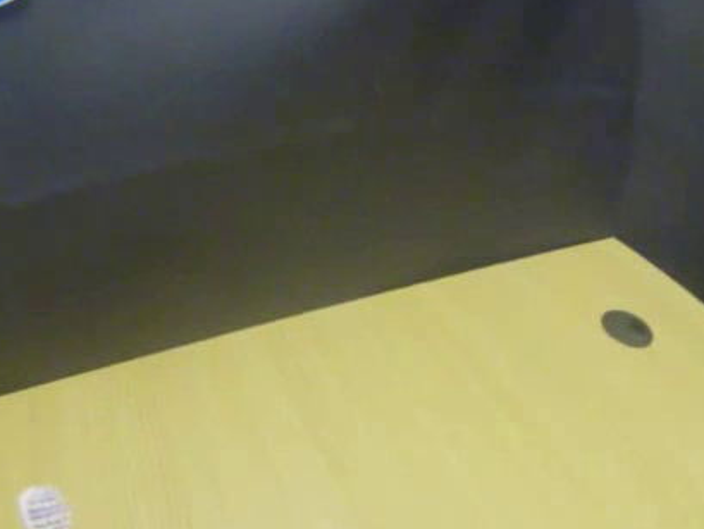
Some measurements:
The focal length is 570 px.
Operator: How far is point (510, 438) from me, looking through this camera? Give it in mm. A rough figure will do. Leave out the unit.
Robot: 406
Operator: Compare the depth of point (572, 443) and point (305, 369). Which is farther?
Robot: point (305, 369)
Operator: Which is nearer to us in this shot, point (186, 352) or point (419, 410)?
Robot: point (419, 410)
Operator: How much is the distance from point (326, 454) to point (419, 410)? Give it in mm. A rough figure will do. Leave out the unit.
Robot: 87
